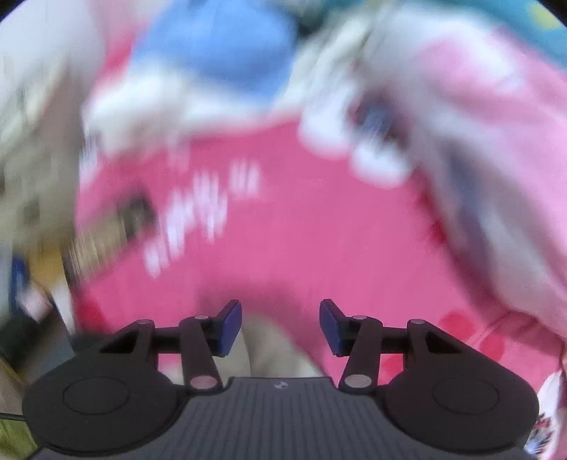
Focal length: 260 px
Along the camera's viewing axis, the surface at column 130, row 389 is 1.8 inches out.
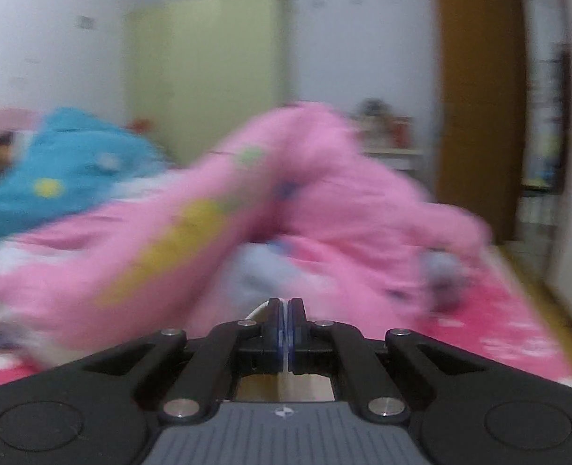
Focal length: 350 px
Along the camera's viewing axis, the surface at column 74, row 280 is 18.5 inches out.
